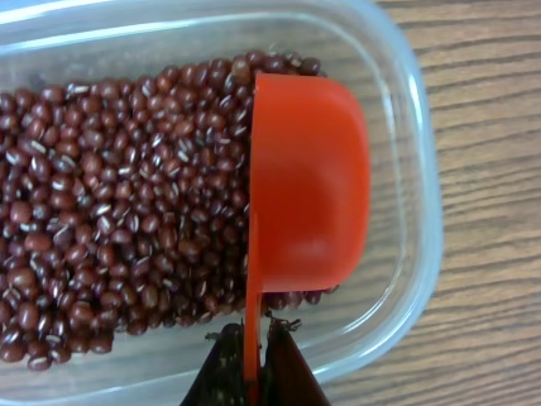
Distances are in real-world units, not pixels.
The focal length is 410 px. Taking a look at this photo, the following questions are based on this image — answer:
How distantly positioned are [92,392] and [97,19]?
0.527ft

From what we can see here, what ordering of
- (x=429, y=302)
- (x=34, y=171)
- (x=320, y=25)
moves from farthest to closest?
(x=429, y=302), (x=320, y=25), (x=34, y=171)

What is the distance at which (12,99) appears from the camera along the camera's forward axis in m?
0.129

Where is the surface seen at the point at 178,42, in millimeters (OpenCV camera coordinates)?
(-38, -67, 170)

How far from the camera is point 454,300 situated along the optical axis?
8.11 inches

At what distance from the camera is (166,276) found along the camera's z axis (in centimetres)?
14.9

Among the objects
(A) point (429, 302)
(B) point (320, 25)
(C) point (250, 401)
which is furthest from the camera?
(A) point (429, 302)

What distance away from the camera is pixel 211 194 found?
0.508 feet

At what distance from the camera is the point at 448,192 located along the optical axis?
0.199 meters

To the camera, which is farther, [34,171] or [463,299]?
[463,299]

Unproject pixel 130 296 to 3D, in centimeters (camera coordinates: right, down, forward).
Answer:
(-4.9, 3.3, 14.3)

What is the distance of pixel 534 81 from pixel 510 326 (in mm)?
124

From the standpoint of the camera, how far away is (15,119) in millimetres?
131

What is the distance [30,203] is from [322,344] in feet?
0.456

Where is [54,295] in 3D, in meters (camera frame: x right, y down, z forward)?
(-0.073, 0.031, 0.137)

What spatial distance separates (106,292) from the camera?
0.469 ft

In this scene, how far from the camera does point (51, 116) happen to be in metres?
0.134

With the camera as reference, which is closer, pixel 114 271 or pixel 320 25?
pixel 114 271

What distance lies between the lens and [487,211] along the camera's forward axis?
20.3 centimetres

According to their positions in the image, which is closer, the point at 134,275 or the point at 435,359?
the point at 134,275

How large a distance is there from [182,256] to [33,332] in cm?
5.4

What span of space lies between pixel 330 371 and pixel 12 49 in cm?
19.6

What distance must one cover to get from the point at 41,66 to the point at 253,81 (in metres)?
0.089
